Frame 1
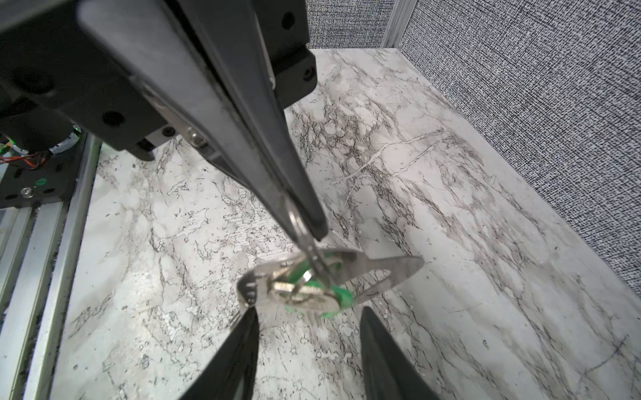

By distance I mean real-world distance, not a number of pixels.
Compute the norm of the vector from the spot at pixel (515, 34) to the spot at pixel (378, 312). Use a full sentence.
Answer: In the real scene, the spot at pixel (515, 34) and the spot at pixel (378, 312) are separated by 22.3 inches, point to point.
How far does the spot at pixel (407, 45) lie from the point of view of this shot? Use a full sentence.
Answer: From the lens, the spot at pixel (407, 45) is about 26.9 inches away.
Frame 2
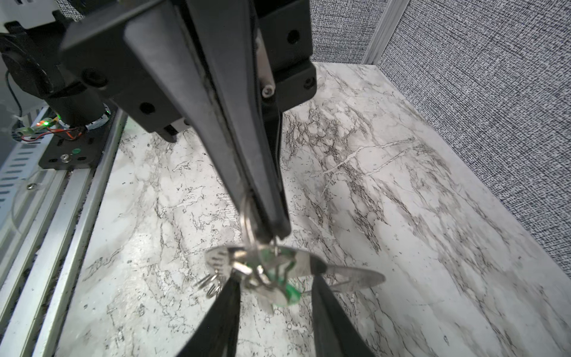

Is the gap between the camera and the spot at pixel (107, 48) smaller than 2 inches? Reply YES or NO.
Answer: NO
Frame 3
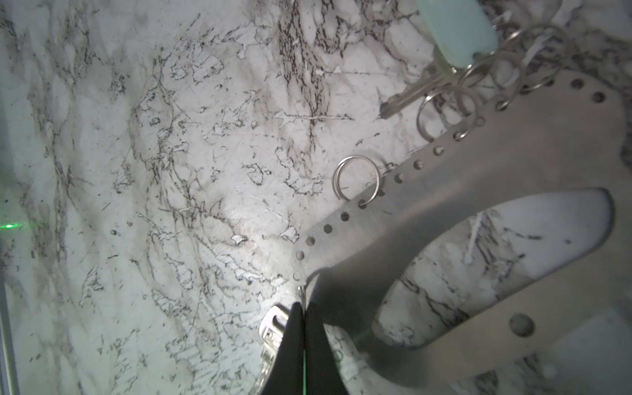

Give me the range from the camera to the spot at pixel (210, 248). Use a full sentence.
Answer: The spot at pixel (210, 248) lies at roughly 5.3 inches from the camera.
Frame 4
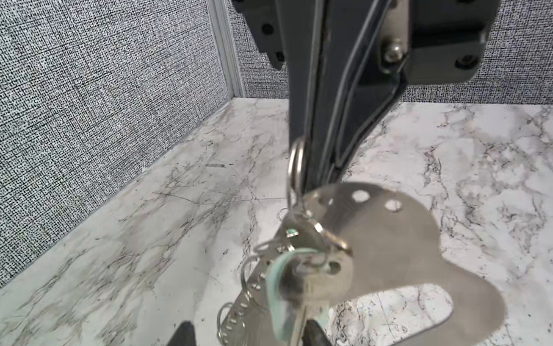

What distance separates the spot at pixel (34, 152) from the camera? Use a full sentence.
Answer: From where the picture was taken, the spot at pixel (34, 152) is about 16.5 inches away.
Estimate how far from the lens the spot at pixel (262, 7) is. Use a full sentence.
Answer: The camera sees the spot at pixel (262, 7) at a depth of 5.1 inches.
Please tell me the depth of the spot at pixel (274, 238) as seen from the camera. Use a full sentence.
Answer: The spot at pixel (274, 238) is at a depth of 3.5 inches.
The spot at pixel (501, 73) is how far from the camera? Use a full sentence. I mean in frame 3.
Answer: The spot at pixel (501, 73) is at a depth of 3.8 inches.
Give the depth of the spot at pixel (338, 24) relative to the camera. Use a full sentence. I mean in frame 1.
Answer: From where the picture was taken, the spot at pixel (338, 24) is about 25.3 inches away.
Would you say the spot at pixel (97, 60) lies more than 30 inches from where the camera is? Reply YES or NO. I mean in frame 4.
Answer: NO
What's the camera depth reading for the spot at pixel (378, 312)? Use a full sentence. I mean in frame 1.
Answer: The z-distance from the camera to the spot at pixel (378, 312) is 10.4 inches.
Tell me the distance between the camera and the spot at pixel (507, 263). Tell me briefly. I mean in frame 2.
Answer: The depth of the spot at pixel (507, 263) is 12.7 inches.
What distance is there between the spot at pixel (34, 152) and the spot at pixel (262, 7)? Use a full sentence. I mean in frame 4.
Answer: Going straight from the spot at pixel (34, 152) to the spot at pixel (262, 7) covers 19.1 inches.
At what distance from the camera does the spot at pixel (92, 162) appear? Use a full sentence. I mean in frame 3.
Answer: As far as I can tell, the spot at pixel (92, 162) is 6.8 inches from the camera.
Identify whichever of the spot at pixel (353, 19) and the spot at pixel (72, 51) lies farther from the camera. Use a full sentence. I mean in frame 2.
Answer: Between the spot at pixel (353, 19) and the spot at pixel (72, 51), the more distant from the lens is the spot at pixel (353, 19).
